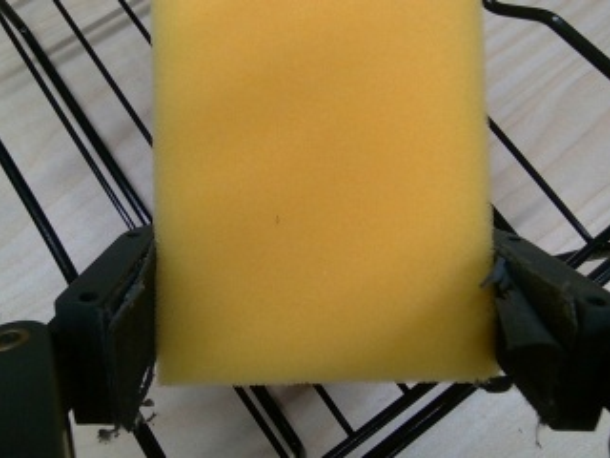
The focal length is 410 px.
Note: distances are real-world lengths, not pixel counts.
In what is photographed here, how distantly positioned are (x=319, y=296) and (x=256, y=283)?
1.3 centimetres

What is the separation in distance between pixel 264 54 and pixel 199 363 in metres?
0.065

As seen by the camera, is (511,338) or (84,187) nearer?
(511,338)

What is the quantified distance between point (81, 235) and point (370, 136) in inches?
4.49

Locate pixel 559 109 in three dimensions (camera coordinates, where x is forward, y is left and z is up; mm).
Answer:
(168, -100, 47)

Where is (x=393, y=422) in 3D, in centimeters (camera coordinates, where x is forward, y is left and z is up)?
(13.9, -2.9, -6.5)

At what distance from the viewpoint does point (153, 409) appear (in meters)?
0.134

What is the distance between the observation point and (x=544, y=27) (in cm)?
17.6

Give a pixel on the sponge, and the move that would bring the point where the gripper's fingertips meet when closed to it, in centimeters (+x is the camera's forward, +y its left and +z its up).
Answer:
(319,182), offset (-2.8, 0.0, 1.6)

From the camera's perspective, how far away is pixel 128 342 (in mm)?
69

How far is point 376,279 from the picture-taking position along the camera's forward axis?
0.278 ft

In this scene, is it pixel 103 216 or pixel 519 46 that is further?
pixel 519 46

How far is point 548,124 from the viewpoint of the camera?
16.6 cm

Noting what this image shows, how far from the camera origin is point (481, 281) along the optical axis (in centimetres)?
8.6

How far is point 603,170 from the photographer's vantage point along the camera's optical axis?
16.4cm

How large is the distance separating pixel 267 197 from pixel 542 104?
138 mm

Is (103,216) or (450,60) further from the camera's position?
(103,216)

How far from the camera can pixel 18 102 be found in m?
0.154
